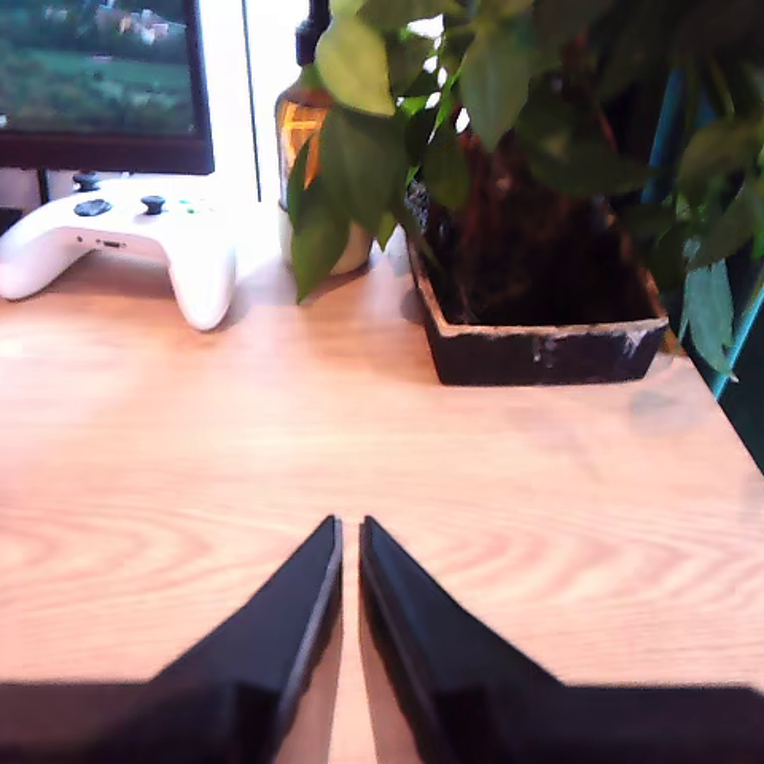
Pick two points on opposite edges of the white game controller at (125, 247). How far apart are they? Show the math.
Physical size ≈ 14.3 cm
Endpoints: (10, 229), (234, 265)
Size in pixels = sqrt((234 - 10)^2 + (265 - 229)^2) = 227 px
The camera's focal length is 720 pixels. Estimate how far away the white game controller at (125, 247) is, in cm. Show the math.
Distance from the camera = focal length * physical size / size in pixels = 720 * 14.3 / 227 = 45.4 cm
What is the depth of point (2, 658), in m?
0.279
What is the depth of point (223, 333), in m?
0.437
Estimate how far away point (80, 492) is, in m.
0.341
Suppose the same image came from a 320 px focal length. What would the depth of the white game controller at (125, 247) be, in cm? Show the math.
Distance from the camera = focal length * physical size / size in pixels = 320 * 14.3 / 227 = 20.2 cm
